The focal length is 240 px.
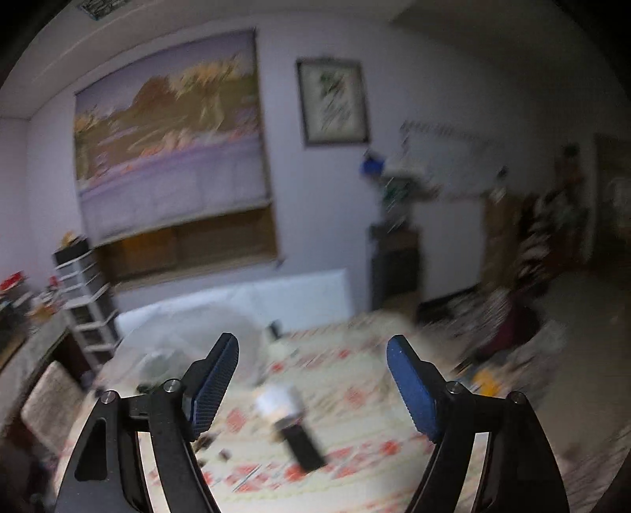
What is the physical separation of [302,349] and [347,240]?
3.495 ft

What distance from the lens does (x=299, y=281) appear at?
122.1 cm

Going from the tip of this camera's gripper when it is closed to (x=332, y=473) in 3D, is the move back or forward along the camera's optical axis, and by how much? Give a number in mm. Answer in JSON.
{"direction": "forward", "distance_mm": 298}

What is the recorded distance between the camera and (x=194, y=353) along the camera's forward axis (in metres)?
0.773

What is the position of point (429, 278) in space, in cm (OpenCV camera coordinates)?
(109.4, 5.4, 206.5)

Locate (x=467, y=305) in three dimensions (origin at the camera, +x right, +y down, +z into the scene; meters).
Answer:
(1.571, 0.334, 2.076)

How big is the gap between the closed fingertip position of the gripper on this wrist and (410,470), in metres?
0.558

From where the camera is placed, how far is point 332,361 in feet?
2.651

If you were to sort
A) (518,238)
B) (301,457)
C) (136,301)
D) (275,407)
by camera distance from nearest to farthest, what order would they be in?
1. (301,457)
2. (275,407)
3. (136,301)
4. (518,238)

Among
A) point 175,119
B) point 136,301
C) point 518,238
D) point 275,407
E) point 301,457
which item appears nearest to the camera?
point 301,457

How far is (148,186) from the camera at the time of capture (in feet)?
4.227

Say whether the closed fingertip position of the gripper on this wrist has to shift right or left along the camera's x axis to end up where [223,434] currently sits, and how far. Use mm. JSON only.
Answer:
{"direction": "left", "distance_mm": 253}

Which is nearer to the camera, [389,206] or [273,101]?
[273,101]

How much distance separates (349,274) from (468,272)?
54.72 inches

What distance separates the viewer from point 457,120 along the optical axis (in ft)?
5.222

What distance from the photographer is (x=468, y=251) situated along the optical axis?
2.072m

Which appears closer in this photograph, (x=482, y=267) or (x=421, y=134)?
(x=421, y=134)

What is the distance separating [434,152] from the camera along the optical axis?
5.453 ft

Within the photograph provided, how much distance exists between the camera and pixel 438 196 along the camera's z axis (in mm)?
1802

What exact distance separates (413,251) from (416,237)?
0.330ft

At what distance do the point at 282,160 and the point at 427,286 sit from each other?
1664mm

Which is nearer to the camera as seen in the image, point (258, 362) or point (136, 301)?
point (258, 362)

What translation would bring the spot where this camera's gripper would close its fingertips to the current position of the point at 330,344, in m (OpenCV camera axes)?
(0.071, 0.237, 0.767)

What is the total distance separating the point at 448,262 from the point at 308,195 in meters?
1.476

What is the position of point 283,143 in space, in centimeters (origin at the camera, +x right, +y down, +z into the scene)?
(-18.6, -84.5, 141.6)

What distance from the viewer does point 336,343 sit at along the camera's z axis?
2.946ft

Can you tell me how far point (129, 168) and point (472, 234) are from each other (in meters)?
3.002
